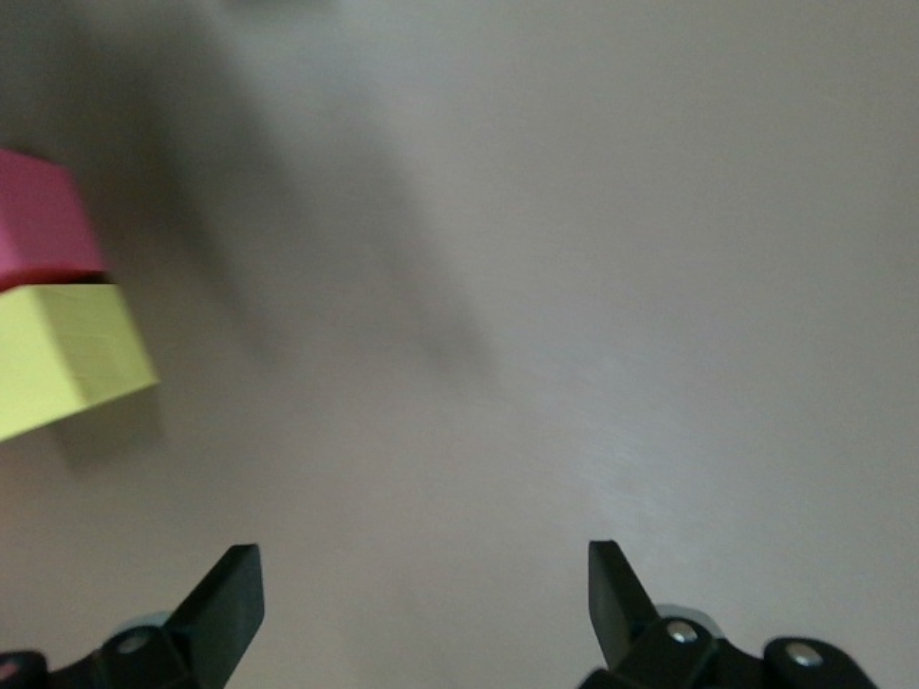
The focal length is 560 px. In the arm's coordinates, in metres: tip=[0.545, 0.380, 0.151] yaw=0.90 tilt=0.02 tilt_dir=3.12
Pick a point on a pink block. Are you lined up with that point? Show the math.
Pink block: at (46, 233)
Going straight down, the gripper lands at: (444, 424)
Error right in the picture ≈ -0.189 m
Error up in the picture ≈ 0.106 m
Picture right, in the arm's axes = (cos(yaw), sin(yaw)) = (cos(0.90), sin(0.90)) = (0.622, 0.783)
Picture up, in the arm's axes = (-sin(yaw), cos(yaw)) = (-0.783, 0.622)
Move = error right × picture right + error up × picture up = -0.189 × (0.622, 0.783) + 0.106 × (-0.783, 0.622) = (-0.201, -0.082) m
Goal = tip + move = (0.545, 0.380) + (-0.201, -0.082) = (0.344, 0.298) m
Length of the move = √((-0.201)² + (-0.082)²) = 0.217 m
Lined up (within 0.02 m)? 0.217 ≥ 0.02, so no
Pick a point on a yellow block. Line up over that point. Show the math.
Yellow block: at (72, 348)
Going straight down, the gripper lands at: (444, 424)
Error right in the picture ≈ -0.168 m
Error up in the picture ≈ 0.051 m
Picture right, in the arm's axes = (cos(yaw), sin(yaw)) = (cos(0.90), sin(0.90)) = (0.622, 0.783)
Picture up, in the arm's axes = (-sin(yaw), cos(yaw)) = (-0.783, 0.622)
Move = error right × picture right + error up × picture up = -0.168 × (0.622, 0.783) + 0.051 × (-0.783, 0.622) = (-0.144, -0.100) m
Goal = tip + move = (0.545, 0.380) + (-0.144, -0.100) = (0.401, 0.280) m
Length of the move = √((-0.144)² + (-0.100)²) = 0.175 m
Already lined up (within 0.02 m)? 0.175 ≥ 0.02, so no
